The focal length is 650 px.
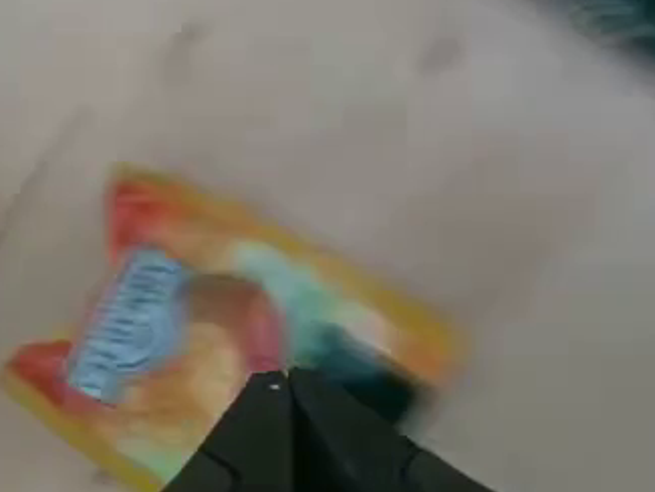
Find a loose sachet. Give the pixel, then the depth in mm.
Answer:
(224,343), 126 mm

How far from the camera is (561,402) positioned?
119mm

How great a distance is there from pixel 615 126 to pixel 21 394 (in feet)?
0.426

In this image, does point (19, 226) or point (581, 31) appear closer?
point (581, 31)

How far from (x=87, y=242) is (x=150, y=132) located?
28 millimetres

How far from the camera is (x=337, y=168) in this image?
0.127 metres

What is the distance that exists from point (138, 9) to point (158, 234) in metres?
0.049

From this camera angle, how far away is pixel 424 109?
12.5 centimetres

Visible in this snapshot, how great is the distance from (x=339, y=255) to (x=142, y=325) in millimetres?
42

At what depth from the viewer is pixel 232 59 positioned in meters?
0.132

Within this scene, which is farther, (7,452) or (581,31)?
(7,452)

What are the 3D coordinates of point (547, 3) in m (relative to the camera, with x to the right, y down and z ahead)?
(0.036, -0.041, 0.120)

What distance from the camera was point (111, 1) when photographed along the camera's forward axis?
137 millimetres

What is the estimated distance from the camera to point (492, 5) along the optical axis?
12.3 cm

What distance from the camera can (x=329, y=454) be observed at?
0.076 metres

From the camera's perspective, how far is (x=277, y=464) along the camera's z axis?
7.1 centimetres

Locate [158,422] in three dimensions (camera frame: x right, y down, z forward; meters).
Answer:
(-0.034, 0.036, 0.127)
